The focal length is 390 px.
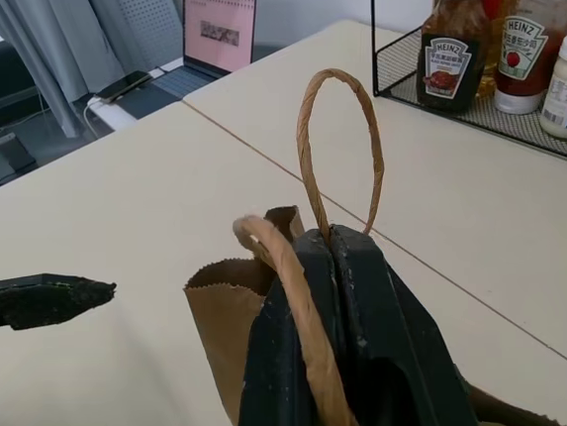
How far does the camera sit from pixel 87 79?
1.326 m

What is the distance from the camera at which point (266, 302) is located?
0.221ft

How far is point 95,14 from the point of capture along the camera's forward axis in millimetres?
1312

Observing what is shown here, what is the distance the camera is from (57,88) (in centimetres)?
133.7

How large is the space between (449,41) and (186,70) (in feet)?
3.029

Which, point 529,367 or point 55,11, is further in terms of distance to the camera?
point 55,11

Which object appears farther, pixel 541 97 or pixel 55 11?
pixel 55 11

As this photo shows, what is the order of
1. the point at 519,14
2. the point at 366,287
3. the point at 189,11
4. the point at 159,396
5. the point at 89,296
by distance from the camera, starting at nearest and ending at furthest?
the point at 366,287, the point at 89,296, the point at 159,396, the point at 519,14, the point at 189,11

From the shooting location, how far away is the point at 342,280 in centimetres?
7.2

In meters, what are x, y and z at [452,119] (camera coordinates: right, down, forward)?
(0.225, -0.124, 0.514)

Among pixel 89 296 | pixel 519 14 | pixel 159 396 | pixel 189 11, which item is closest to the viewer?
pixel 89 296

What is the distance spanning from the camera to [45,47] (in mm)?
1251

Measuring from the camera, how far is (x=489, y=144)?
46.6 centimetres

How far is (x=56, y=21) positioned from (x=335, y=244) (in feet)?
4.913

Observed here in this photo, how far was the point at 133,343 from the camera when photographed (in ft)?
1.156

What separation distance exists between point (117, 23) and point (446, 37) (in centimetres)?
126.2

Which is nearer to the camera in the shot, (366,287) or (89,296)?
(366,287)

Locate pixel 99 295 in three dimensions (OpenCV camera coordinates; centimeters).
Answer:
(-10.0, 4.5, 21.4)

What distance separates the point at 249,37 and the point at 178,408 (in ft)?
2.849

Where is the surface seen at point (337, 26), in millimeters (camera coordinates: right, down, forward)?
(116, -398, 822)

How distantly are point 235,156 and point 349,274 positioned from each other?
490 millimetres

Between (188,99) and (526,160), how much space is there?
21.44 inches

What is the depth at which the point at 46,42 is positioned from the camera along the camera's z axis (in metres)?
1.238
